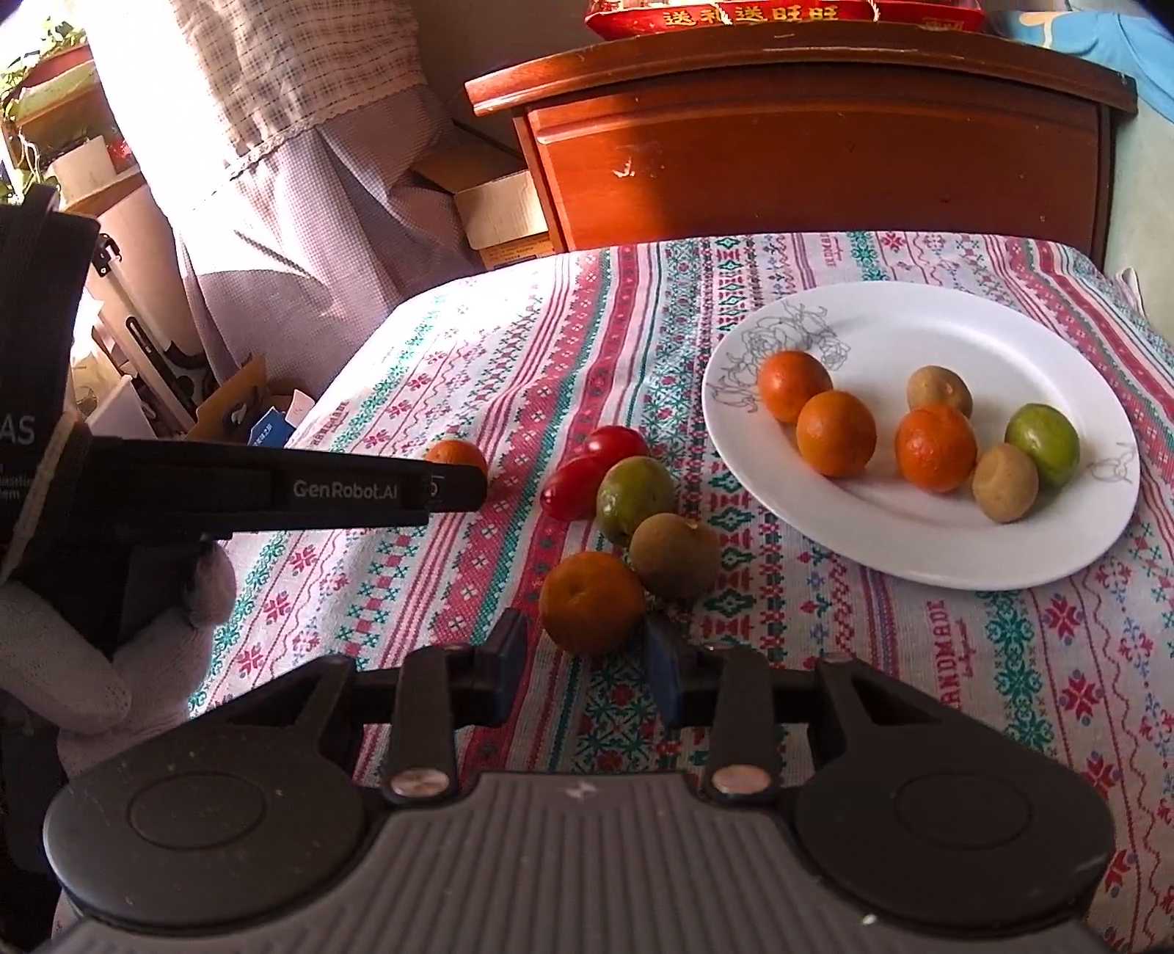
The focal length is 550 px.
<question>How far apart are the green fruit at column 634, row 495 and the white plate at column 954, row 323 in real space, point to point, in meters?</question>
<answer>0.204 m.</answer>
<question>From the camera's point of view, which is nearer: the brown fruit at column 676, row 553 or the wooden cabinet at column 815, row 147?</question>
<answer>The brown fruit.</answer>
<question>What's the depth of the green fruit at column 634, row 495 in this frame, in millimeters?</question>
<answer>187 mm.</answer>
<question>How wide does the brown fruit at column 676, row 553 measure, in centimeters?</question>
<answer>2.9 cm.</answer>
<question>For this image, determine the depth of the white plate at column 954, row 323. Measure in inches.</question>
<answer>9.0 in.</answer>
